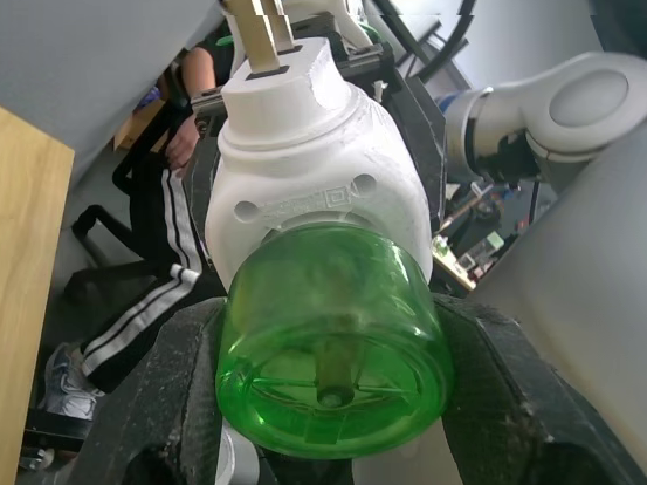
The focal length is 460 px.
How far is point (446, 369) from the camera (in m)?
0.08
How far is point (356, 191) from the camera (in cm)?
9.6
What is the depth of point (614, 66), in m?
0.27
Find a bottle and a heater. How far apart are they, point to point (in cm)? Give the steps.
Bottle: at (324, 346), depth ≈ 7.6 cm
Heater: at (312, 170), depth ≈ 9.6 cm
Offset in the image plane ≈ 3.4 cm
Depth offset = 9.6 - 7.6 = 2.0 cm
Straight-line distance = √(offset in the image plane² + depth offset²) = √(3.4² + 2.0²) = 3.9 cm
